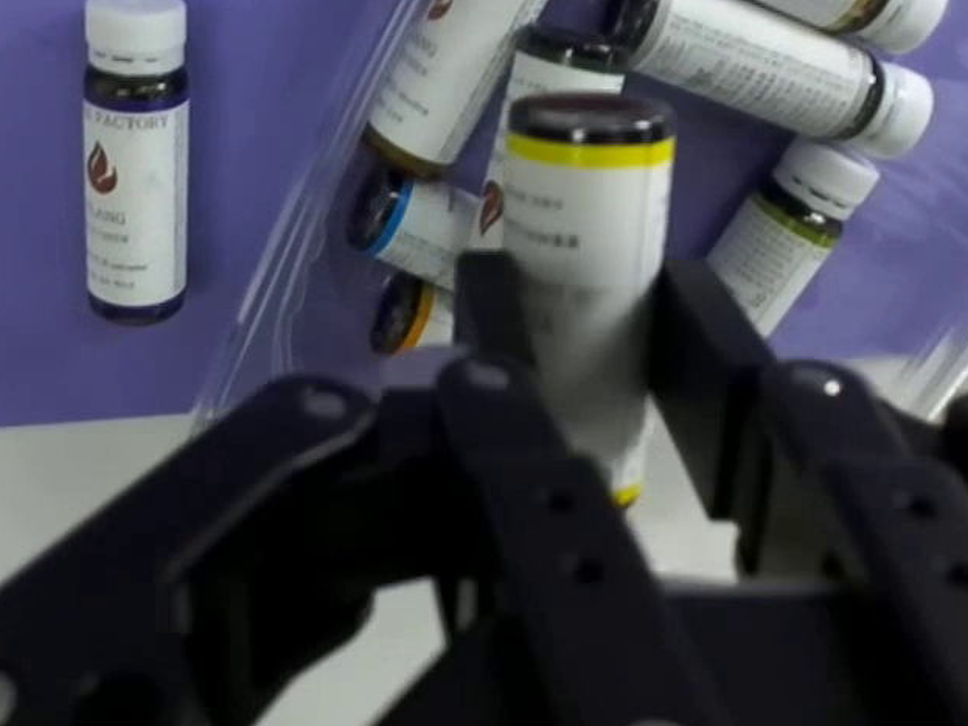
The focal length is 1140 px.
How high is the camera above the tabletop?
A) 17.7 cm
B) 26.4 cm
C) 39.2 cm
B)
